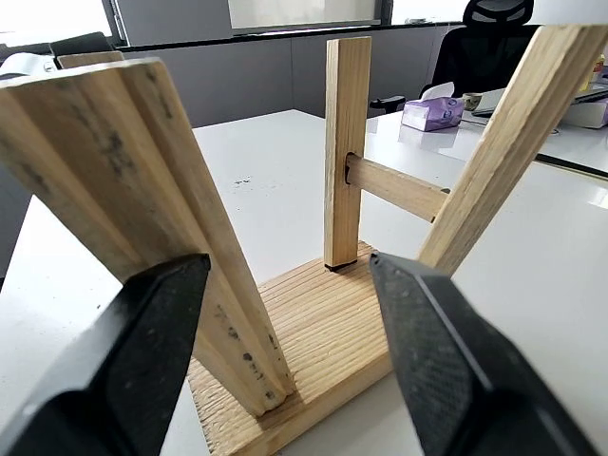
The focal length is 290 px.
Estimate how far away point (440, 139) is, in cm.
60.9
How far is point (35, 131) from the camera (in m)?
0.064
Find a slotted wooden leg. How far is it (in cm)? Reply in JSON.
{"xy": [558, 81], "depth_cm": 10.2}
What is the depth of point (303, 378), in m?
0.192
